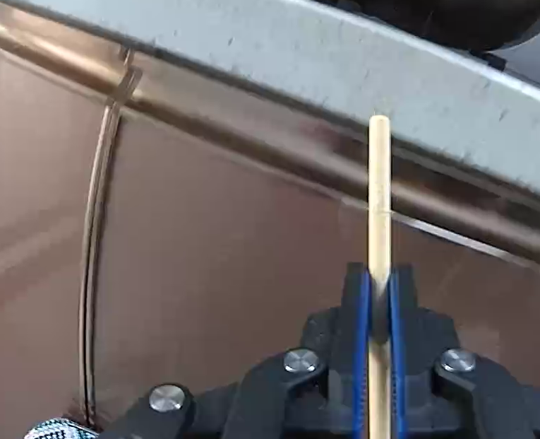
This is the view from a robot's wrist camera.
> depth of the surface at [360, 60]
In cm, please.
about 18.0cm
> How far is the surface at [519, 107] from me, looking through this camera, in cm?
about 16.5cm
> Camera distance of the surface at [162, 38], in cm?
about 20.4cm
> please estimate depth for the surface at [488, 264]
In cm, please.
about 19.6cm
